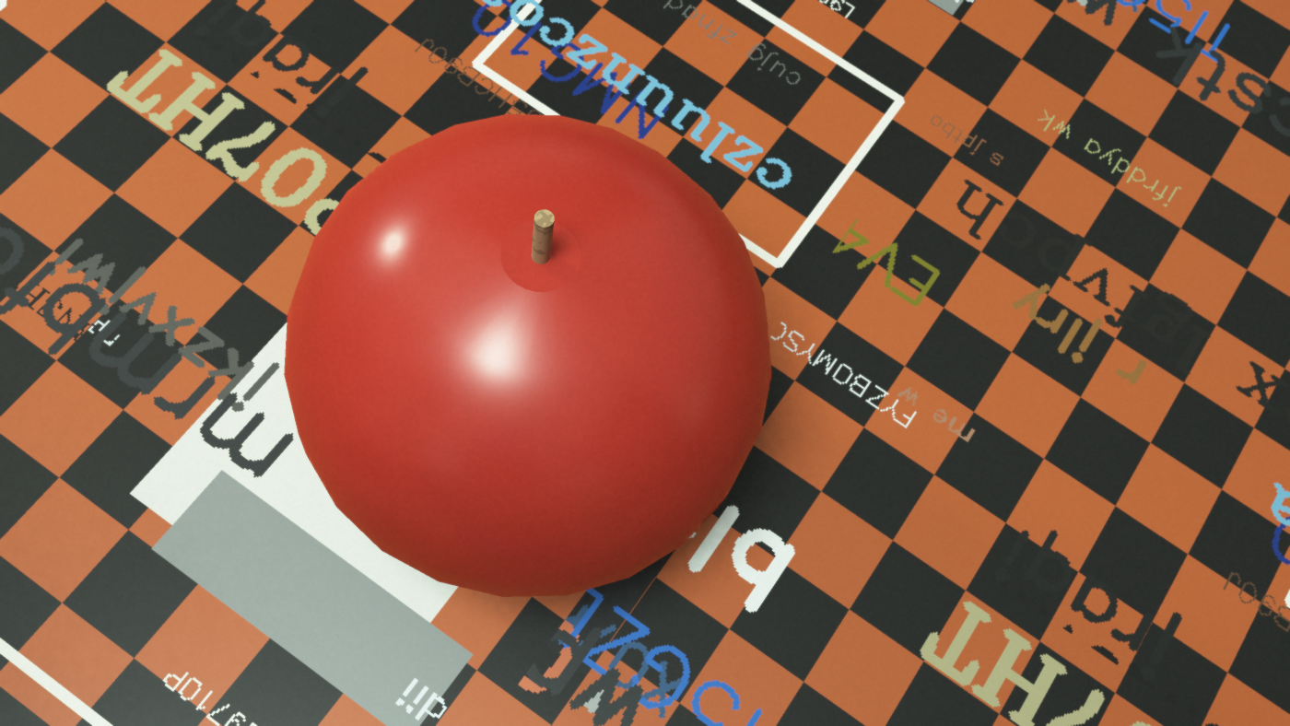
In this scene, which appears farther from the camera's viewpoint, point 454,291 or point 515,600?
point 515,600

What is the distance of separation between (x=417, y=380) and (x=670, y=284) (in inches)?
1.41

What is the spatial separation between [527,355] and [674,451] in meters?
0.024

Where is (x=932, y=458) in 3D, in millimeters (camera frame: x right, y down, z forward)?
(52, 17, 245)

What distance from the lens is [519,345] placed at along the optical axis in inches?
6.78

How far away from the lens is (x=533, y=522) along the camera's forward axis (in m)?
0.178

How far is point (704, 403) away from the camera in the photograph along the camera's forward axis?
182mm

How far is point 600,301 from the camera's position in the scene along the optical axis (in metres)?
0.175

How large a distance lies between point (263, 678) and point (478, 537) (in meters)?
0.060

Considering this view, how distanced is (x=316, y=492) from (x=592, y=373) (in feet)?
0.254

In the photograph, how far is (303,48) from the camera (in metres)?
0.263

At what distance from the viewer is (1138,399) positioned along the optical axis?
254 millimetres

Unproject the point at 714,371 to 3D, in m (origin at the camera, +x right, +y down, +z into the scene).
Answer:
(0.009, 0.001, 0.183)

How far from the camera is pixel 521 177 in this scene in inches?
7.15

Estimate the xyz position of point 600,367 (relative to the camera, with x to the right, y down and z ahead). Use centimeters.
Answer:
(-0.6, 0.1, 17.4)

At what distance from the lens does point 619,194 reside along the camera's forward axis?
183 millimetres

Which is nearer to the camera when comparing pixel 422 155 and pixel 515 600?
pixel 422 155

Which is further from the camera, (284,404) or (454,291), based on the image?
(284,404)

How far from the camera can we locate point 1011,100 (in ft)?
0.909

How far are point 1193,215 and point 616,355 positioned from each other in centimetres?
15.3
